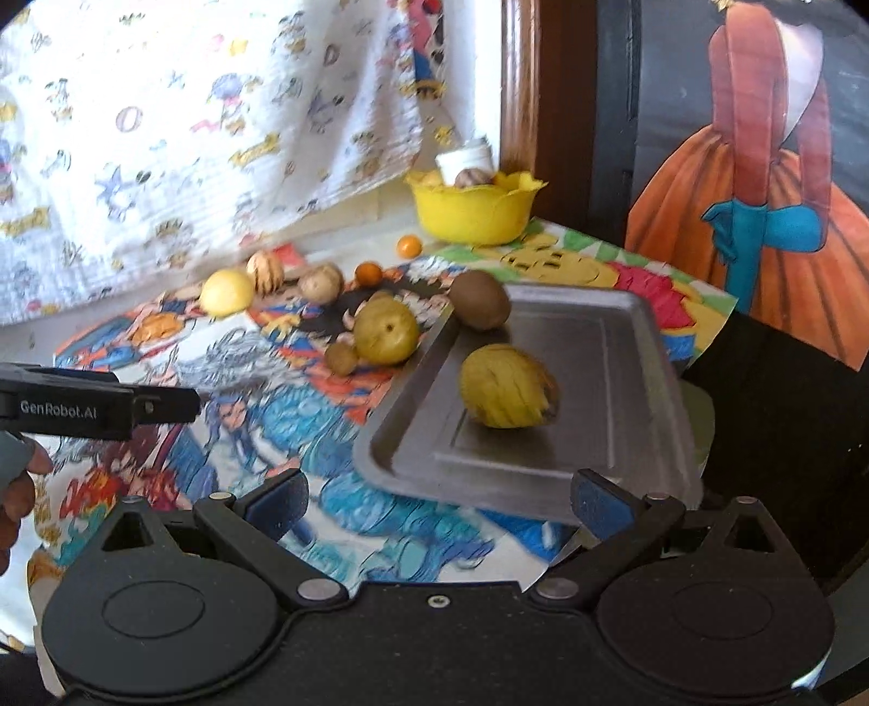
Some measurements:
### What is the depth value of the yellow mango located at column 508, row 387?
22.5 centimeters.

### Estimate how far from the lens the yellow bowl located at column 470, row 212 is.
51.6 centimeters.

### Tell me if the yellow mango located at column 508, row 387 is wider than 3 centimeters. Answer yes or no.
Yes.

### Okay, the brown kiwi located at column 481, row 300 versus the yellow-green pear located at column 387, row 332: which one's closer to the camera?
The yellow-green pear.

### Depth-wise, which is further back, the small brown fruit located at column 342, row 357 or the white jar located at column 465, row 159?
The white jar.

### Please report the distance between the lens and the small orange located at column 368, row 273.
45.1 centimeters.

